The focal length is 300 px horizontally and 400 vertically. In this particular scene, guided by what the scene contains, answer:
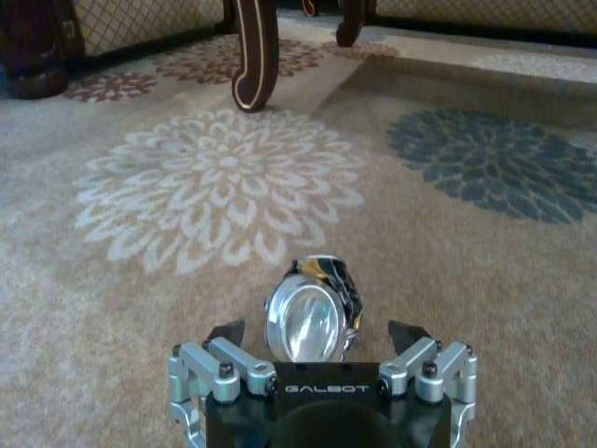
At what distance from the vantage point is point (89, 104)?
2.305ft

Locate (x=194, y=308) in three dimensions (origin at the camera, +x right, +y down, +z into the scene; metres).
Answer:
(-0.105, 0.059, 0.298)

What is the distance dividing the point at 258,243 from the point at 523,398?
278mm

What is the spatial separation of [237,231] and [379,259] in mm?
176

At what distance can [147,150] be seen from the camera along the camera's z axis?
0.537 metres

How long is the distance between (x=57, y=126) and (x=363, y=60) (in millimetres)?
889

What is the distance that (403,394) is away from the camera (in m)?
0.128

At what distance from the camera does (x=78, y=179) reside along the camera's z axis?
1.531 ft

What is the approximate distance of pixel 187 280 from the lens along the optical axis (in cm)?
32.3

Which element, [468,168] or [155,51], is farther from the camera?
[155,51]

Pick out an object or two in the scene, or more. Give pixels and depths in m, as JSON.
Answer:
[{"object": "wristwatch", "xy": [312, 313], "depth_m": 0.216}, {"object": "curved table leg", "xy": [254, 55], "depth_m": 0.625}]

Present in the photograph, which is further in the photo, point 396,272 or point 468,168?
point 468,168

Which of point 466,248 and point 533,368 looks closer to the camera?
point 533,368

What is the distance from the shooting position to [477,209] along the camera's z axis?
0.420 m

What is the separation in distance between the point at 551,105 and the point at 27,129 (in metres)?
1.160

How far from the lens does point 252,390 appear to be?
0.128 meters

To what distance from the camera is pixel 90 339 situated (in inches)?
10.76

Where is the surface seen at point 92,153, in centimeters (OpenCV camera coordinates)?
(-36.5, -9.9, 52.7)
